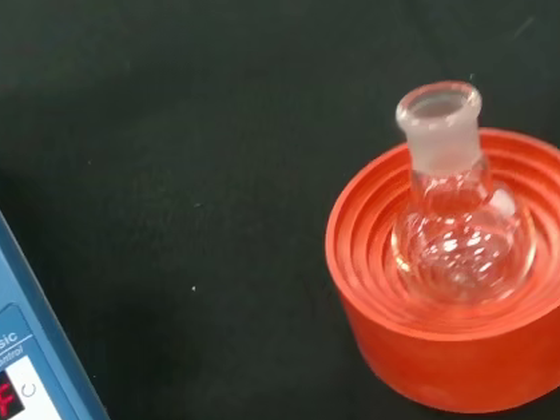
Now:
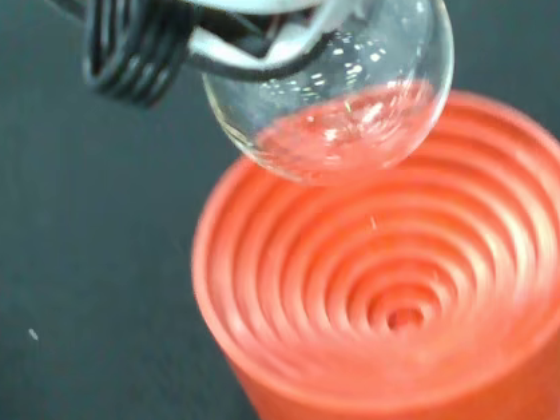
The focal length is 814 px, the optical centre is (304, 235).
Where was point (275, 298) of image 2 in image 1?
[379, 268]
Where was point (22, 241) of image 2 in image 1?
[182, 219]
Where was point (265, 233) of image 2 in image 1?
[373, 221]
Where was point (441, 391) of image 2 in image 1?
[494, 329]
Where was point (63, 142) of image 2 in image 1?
[209, 145]
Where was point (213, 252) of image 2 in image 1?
[339, 231]
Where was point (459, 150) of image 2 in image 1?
[514, 168]
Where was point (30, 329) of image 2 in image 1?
[193, 286]
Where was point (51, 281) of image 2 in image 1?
[205, 249]
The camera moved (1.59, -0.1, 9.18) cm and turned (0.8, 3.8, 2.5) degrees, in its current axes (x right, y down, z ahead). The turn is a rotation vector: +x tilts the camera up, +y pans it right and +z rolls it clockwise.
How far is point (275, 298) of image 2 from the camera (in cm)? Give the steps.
Match in image 1: (379, 268)
Lens distortion: small
With the camera's turn undone = (379, 268) rotated by (-0.8, -3.8, -2.5) degrees = (326, 277)
Disparity in x = 326 − 275 = 51 px
Pixels from centre = 326 − 304 = 22 px
Depth = (focal length × move right − pixels from centre × move ahead) ÷ disparity = (814 × 1.59 − 22 × 9.18) ÷ 51 = (1294.26 − 201.96) ÷ 51 = 1092.3 ÷ 51 = 21.4 cm
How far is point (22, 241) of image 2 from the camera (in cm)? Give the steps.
Match in image 1: (182, 219)
Lens distortion: small
With the camera's turn undone = (182, 219) rotated by (-0.8, -3.8, -2.5) degrees = (126, 237)
Disparity in x = 126 − 22 = 104 px
Pixels from centre = 126 − 304 = -178 px
Depth = (focal length × move right − pixels from centre × move ahead) ÷ disparity = (814 × 1.59 − (-178) × 9.18) ÷ 104 = (1294.26 − (-1634.04)) ÷ 104 = 2928.3 ÷ 104 = 28.2 cm
